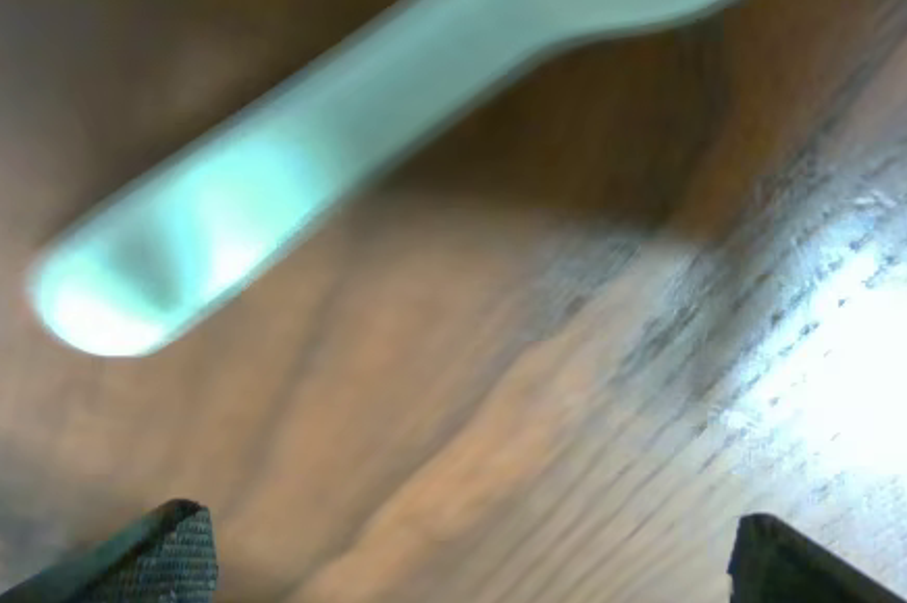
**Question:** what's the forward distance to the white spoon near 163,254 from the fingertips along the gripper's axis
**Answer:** Ignoring sideways offset, the white spoon near 163,254 is ahead of the fingertips along the tool axis by 37 millimetres.

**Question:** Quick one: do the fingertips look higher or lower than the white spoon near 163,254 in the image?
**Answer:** In the image, the fingertips appear lower than the white spoon near 163,254.

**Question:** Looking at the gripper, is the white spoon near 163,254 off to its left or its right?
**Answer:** The white spoon near 163,254 is positioned to the gripper's left.

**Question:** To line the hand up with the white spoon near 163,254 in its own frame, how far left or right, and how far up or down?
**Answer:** The alignment correction needed for the white spoon near 163,254 in gripper coordinates is 53 millimetres to the left and 32 millimetres up.

